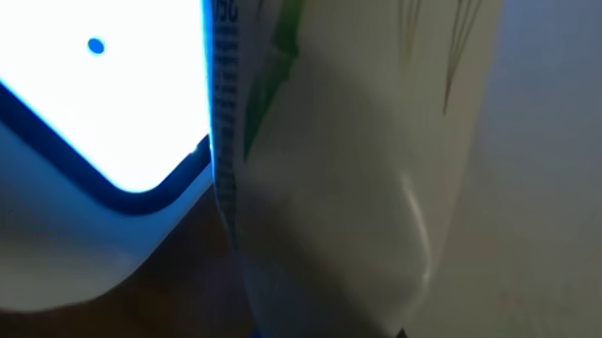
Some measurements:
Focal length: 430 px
Q1. In terms of depth, which comes first from the camera: point (x=294, y=134) or point (x=437, y=315)?
A1. point (x=294, y=134)

Q2. Estimate depth: point (x=551, y=205). I need it in centimeters.
A2. approximately 20.9 centimeters

Q3. Camera distance of point (x=182, y=265), in centimeters?
A3. approximately 20.4 centimeters

Q4. Range to point (x=375, y=184), in centimeters?
A4. approximately 6.4 centimeters

Q5. Could you estimate how far point (x=512, y=138) is from the camera, in centimeters?
A5. approximately 19.1 centimeters

Q6. Find the real distance, not the image one, between point (x=182, y=265) and point (x=551, y=205). I need it in centimeters.
A6. approximately 18.5 centimeters

Q7. Point (x=281, y=248) is how far from the camera, in centimeters?
A7. approximately 6.8 centimeters

Q8. Work out how far point (x=512, y=138) is from point (x=437, y=315). I need it in centimeters.
A8. approximately 17.0 centimeters

